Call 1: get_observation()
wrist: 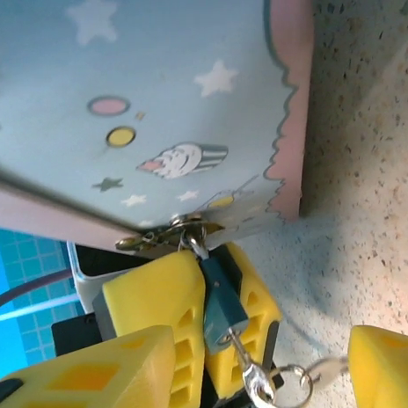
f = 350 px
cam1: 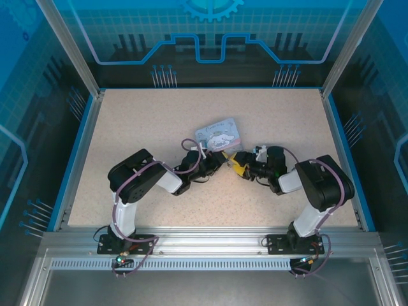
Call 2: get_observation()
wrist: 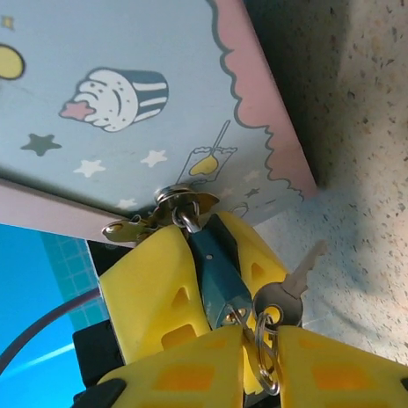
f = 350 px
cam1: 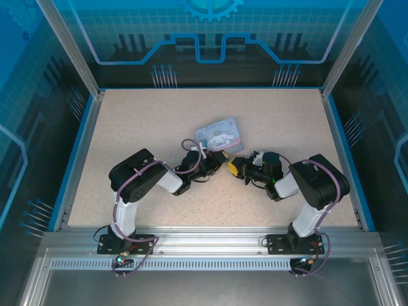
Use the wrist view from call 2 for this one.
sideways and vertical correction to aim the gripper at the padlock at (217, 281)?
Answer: Go 11 mm to the left and 17 mm up.
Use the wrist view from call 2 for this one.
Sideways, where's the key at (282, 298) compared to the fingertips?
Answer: Probably 6 mm to the right.
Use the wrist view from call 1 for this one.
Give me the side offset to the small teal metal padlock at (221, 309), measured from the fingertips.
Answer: 12 mm to the left.
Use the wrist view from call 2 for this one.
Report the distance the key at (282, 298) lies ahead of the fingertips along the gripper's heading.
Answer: Estimated 12 mm.
